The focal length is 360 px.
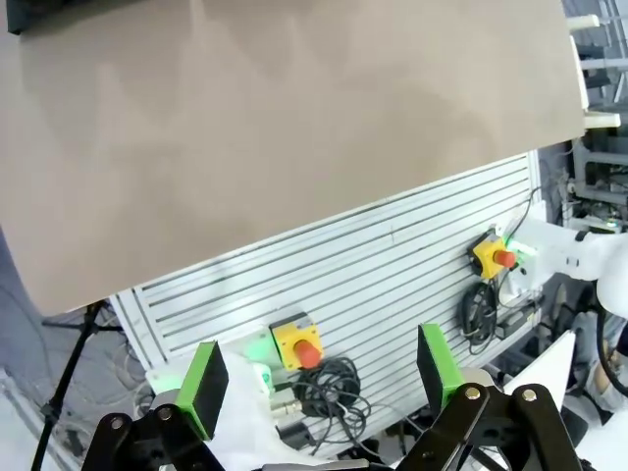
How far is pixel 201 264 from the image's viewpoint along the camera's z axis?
56.7cm

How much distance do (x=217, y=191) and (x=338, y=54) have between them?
24.4 centimetres

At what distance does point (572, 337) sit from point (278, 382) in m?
0.925

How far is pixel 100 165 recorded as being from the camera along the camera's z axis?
351mm

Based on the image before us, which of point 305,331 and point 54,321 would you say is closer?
point 305,331

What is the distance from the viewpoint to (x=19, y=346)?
1051mm

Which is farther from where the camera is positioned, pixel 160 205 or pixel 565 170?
pixel 565 170

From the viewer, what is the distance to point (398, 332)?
0.766 meters

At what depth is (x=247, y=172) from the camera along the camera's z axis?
1.395 feet

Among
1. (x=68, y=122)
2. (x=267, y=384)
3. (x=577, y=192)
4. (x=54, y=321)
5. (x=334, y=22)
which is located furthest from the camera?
(x=577, y=192)

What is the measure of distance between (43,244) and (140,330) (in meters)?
0.254

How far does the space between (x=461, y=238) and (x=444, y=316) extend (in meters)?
0.192

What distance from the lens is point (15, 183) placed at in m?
0.308

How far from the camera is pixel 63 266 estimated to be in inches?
13.91

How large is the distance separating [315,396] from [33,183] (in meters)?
0.617

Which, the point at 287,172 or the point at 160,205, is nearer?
the point at 160,205

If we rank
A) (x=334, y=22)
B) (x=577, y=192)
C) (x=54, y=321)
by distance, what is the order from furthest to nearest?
1. (x=577, y=192)
2. (x=54, y=321)
3. (x=334, y=22)

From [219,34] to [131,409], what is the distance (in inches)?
58.87

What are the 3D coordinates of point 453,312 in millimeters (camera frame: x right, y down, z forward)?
(332, 176, 825)

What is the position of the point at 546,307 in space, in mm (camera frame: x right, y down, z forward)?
(1756, 516, 2342)

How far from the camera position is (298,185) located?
456 millimetres

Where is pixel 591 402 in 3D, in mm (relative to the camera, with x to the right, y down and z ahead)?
(1895, 1128, 1772)

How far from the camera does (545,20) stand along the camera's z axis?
597 millimetres
